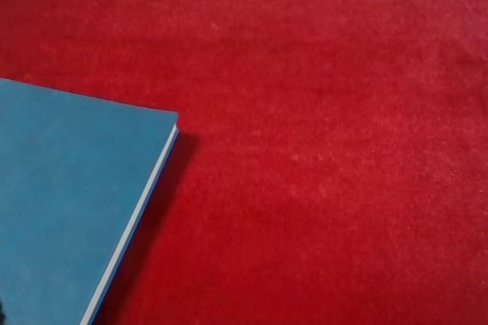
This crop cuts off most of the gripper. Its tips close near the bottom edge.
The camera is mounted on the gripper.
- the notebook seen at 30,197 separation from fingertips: 330mm
